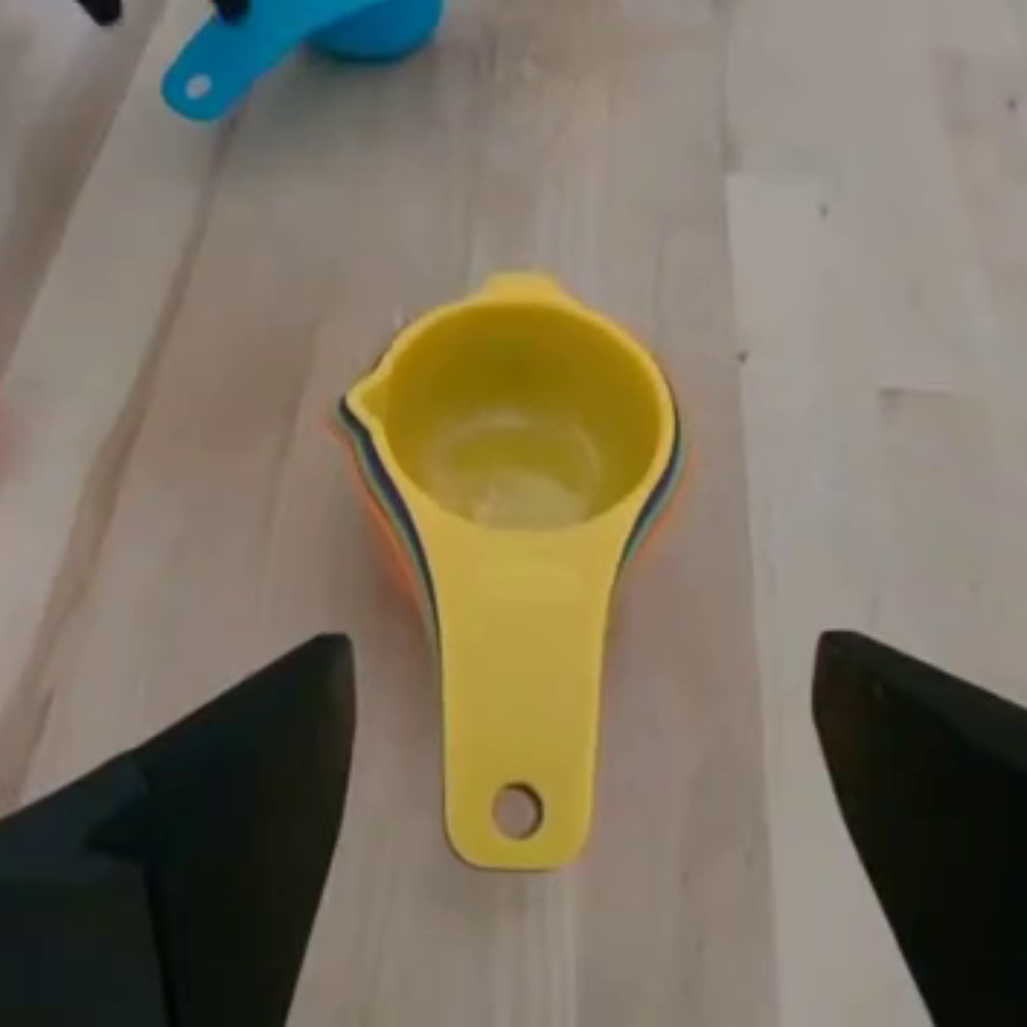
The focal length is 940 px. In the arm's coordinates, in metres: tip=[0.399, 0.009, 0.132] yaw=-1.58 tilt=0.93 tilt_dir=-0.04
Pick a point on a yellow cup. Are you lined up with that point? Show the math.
Yellow cup: pixel (516, 458)
Where the gripper would land if it went straight down: (520, 848)
Gap right in the picture: about 0.001 m
Gap up in the picture: about 0.107 m
Picture right, in the arm's axes = (cos(yaw), sin(yaw)) = (cos(-1.58), sin(-1.58)) = (-0.009, -1.000)
Picture up, in the arm's axes = (-sin(yaw), cos(yaw)) = (1.000, -0.009)
Move = gap right * picture right + gap up * picture up = 0.001 * (-0.009, -1.000) + 0.107 * (1.000, -0.009) = (0.107, -0.002) m
New position = tip + move = (0.399, 0.009) + (0.107, -0.002) = (0.506, 0.007) m
Distance to move = sqrt(0.107^2 + (-0.002)^2) = 0.107 m
Lined up (within 0.02 m)? 0.107 >= 0.02, so no
